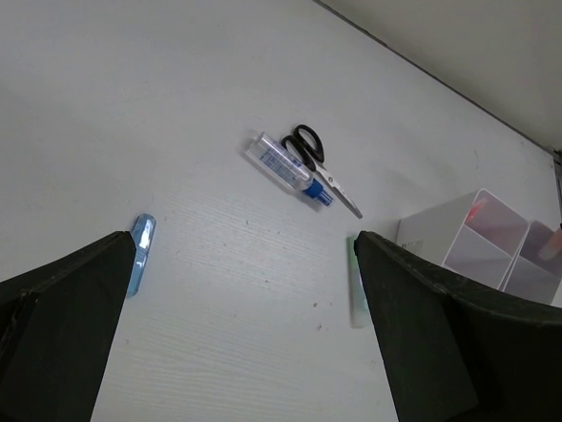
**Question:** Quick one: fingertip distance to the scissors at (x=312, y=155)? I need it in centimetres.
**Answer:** 38.6 cm

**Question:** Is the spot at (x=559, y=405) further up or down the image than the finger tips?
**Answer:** down

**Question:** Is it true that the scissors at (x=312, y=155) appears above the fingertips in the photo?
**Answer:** yes

